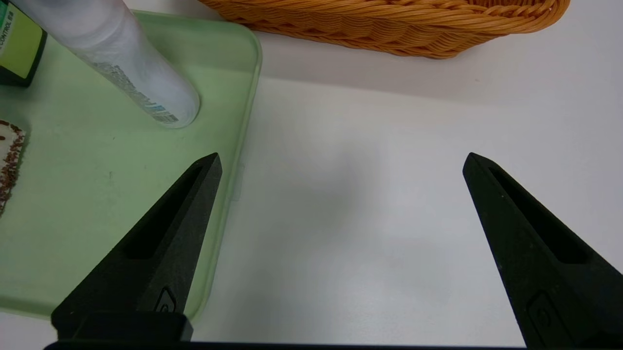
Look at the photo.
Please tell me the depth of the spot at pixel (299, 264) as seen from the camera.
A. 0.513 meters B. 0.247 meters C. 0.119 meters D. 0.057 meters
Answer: B
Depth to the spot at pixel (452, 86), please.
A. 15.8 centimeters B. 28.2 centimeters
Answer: B
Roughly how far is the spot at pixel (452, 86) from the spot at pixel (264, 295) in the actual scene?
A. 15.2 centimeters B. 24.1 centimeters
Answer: B
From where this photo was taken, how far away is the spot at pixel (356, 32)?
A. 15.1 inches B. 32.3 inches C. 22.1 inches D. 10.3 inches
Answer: D
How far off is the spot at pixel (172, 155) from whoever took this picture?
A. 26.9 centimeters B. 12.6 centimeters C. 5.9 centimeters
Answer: A
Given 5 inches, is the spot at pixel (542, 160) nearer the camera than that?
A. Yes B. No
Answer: B
